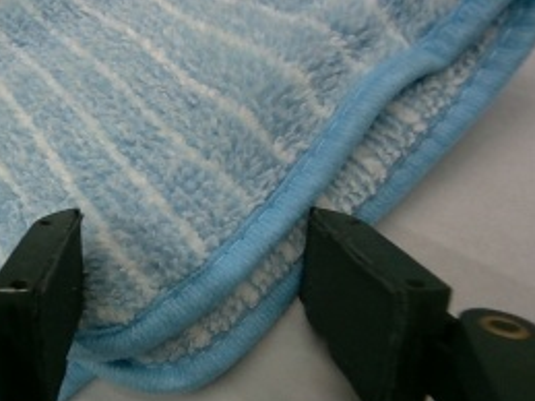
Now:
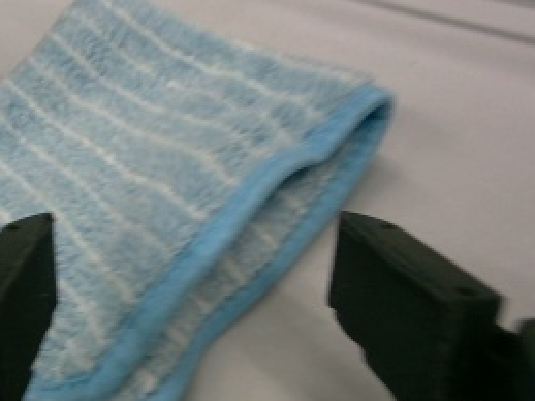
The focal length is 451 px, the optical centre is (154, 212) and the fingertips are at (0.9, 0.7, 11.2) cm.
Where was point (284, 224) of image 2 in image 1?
[394, 145]
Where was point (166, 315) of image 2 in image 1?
[239, 275]
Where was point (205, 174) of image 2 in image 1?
[296, 101]
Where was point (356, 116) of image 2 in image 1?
out of view
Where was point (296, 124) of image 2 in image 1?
[413, 13]
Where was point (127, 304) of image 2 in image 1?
[196, 256]
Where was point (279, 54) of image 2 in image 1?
out of view
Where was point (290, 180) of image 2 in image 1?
[404, 92]
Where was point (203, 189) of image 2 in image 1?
[292, 122]
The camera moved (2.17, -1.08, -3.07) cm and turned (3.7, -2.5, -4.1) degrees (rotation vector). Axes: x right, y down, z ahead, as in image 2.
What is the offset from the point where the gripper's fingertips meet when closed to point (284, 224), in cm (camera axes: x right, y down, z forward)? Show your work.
In image 1: (394, 145)
Lens distortion: small
Corrected for the turn = (394, 145) rotated by (-3.7, 2.5, 4.1) degrees = (421, 192)
Disparity in x = 421 − 284 = 137 px
Pixels from centre = 421 − 154 = 267 px
Depth = (focal length × move right − pixels from centre × move ahead) ÷ disparity = (451 × 2.17 − 267 × (-3.07)) ÷ 137 = (978.67 − (-819.69)) ÷ 137 = 1798.36 ÷ 137 = 13.1 cm
Right of the camera = (x − centre x) × depth ÷ focal length = (284 − 154) × 13.1 ÷ 451 = 3.8 cm
Down from the camera = (y − centre y) × depth ÷ focal length = (224 − 212) × 13.1 ÷ 451 = 0.3 cm
From the fingertips = (right, down, depth) − fingertips = (3.8, 0.3, 13.1) − (0.9, 0.7, 11.2) = (2.9, -0.4, 1.9) cm
Between the fingers? no
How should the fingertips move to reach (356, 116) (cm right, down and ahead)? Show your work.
In image 1: out of view, so can't triangulate
Estimated depth ≈ 13.3 cm
Right of the camera = (x − centre x) × depth ÷ focal length = (356 − 154) × 13.3 ÷ 451 = 6.0 cm
Down from the camera = (y − centre y) × depth ÷ focal length = (116 − 212) × 13.3 ÷ 451 = -2.8 cm
From the fingertips = (right, down, depth) − fingertips = (6.0, -2.8, 13.3) − (0.9, 0.7, 11.2) = (5.1, -3.5, 2.1) cm
Between the fingers? no
